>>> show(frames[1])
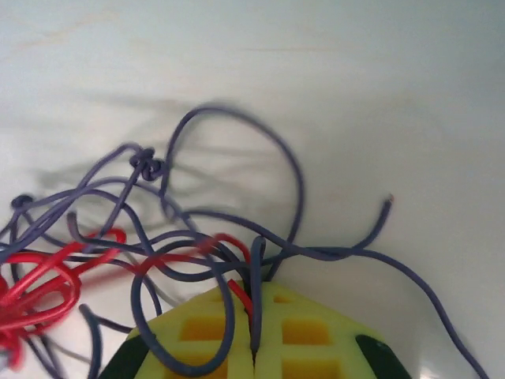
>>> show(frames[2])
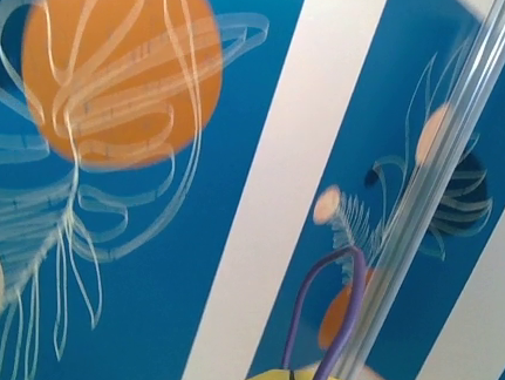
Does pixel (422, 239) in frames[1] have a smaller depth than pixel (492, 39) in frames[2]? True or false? true
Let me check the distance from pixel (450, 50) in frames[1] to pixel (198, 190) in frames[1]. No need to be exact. about 8 centimetres
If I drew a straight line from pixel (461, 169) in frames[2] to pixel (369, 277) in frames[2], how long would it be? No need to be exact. about 24 centimetres
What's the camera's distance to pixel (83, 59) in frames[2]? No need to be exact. about 33 centimetres
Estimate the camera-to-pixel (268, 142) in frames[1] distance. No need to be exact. about 9 centimetres
